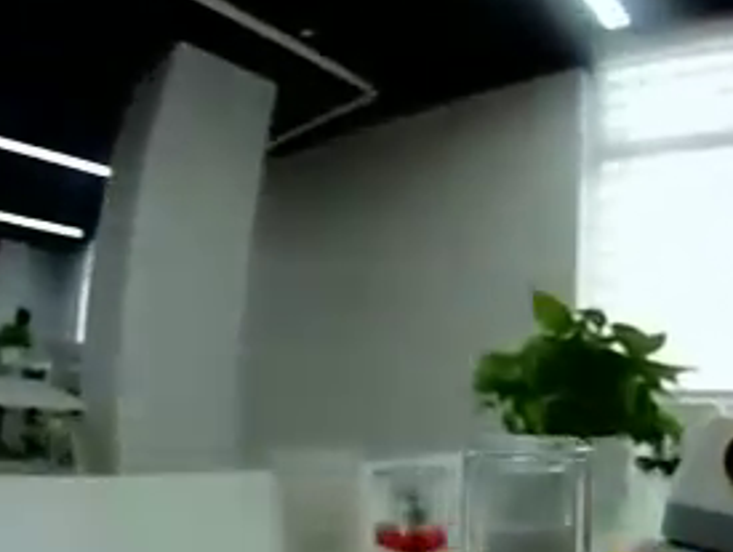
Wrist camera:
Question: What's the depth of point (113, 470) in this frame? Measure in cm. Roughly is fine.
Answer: Approx. 245 cm

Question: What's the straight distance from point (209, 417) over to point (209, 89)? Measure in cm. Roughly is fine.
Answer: Approx. 170 cm

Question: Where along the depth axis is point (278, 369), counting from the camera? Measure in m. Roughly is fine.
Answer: Approx. 3.88 m

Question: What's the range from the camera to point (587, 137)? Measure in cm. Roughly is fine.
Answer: Approx. 260 cm

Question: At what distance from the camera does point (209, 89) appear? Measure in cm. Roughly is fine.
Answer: Approx. 290 cm

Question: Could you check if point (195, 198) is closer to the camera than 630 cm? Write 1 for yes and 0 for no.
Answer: 1

